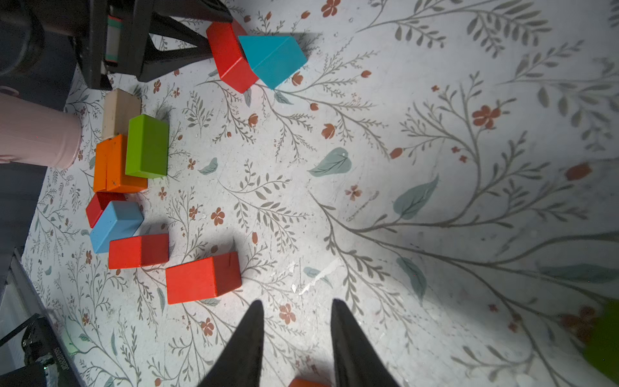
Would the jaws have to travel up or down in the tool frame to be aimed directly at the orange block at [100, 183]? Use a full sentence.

To aim directly at the orange block at [100, 183], the end effector must shift, in its own frame, down.

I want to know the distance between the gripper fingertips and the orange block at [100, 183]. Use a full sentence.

The orange block at [100, 183] sits 299 mm from the gripper's fingertips.

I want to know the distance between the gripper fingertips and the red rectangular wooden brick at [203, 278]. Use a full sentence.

The red rectangular wooden brick at [203, 278] sits 111 mm from the gripper's fingertips.

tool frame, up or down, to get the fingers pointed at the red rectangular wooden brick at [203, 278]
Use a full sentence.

To aim directly at the red rectangular wooden brick at [203, 278], the end effector must shift, in its own frame, down.

